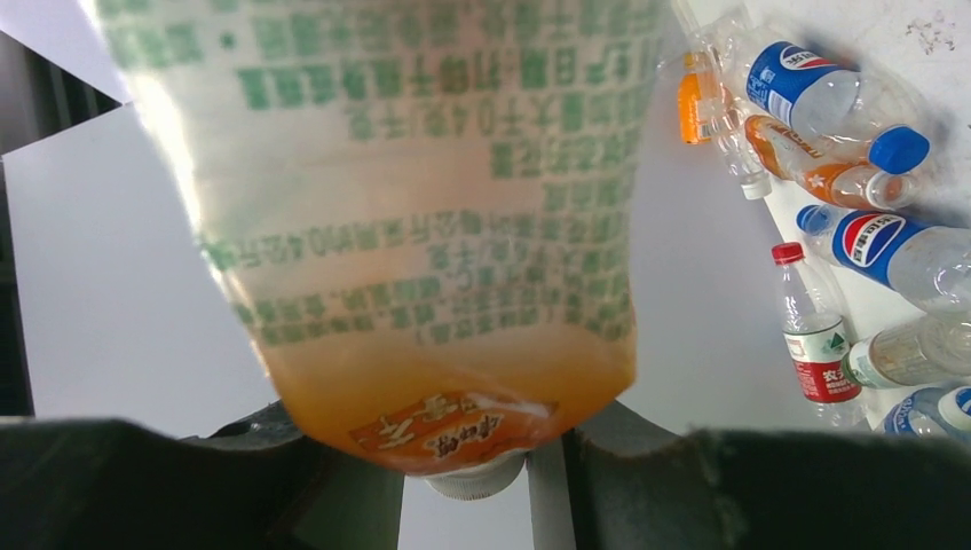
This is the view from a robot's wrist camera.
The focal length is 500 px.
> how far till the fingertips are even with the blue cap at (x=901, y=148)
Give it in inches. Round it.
Around 8 inches to go.
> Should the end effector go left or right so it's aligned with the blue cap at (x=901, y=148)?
Right.
